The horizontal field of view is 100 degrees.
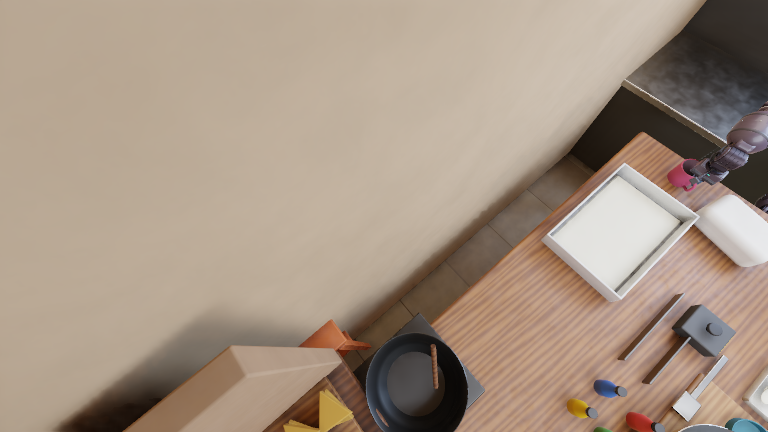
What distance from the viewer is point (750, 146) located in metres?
1.20

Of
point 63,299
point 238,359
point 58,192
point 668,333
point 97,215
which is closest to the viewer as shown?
point 58,192

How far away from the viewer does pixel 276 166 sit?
425mm

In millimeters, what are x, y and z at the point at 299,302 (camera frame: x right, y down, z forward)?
(-225, 230, 866)

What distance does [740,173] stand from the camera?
80.19 inches

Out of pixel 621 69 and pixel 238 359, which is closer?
pixel 238 359

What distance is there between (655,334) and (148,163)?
5.283ft

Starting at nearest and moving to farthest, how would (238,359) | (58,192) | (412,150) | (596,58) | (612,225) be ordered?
(58,192), (238,359), (412,150), (596,58), (612,225)

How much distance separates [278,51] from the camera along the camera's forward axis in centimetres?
31.1

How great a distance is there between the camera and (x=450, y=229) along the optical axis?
5.009ft

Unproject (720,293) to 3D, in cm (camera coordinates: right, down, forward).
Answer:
(129.3, 29.8, 125.1)

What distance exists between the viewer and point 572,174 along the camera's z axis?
234.0cm

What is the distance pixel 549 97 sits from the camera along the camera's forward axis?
103.4 centimetres

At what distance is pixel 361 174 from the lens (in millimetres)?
590

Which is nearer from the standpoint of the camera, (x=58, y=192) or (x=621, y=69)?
(x=58, y=192)

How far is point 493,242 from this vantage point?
2195 mm

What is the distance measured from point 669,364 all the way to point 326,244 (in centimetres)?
133.3

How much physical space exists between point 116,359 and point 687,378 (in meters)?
1.66

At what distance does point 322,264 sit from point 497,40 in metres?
0.58

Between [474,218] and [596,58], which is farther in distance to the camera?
[474,218]

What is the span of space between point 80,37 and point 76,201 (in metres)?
0.15

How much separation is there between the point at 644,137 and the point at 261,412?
6.222 ft

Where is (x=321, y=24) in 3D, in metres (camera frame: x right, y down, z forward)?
(-0.062, -0.189, 0.321)
